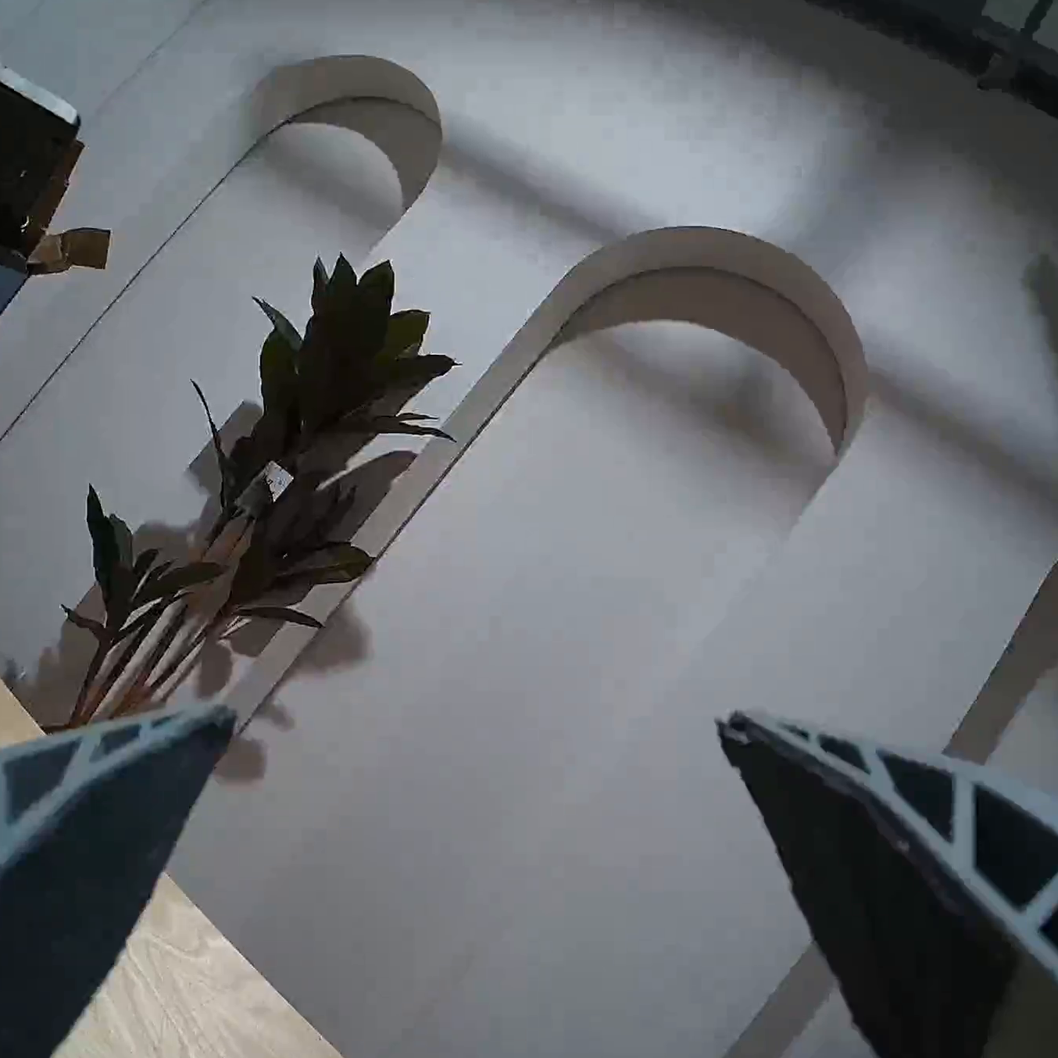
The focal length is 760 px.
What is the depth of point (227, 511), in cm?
174.3
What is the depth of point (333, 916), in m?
1.756
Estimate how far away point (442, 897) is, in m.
1.721
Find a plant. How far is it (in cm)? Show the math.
Position in the image: (339, 377)
Endpoints: (72, 704), (423, 311)
Span in pixels = sqrt((423 - 72)**2 + (704 - 311)**2) = 527 px
Real span ~ 119.0 cm
Distance = focal length * real span / span in pixels = 760 * 119.0 / 527 = 171.6 cm
